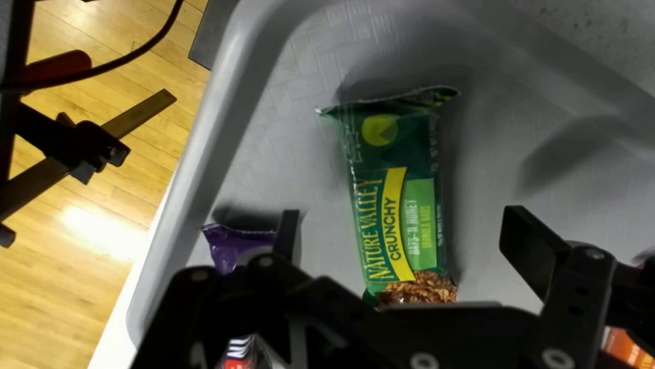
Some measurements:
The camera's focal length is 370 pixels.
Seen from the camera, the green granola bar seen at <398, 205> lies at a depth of 167mm.
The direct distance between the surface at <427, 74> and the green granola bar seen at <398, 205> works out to 58mm.
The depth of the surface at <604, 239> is 193mm.
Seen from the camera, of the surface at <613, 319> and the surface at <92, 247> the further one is the surface at <92, 247>.
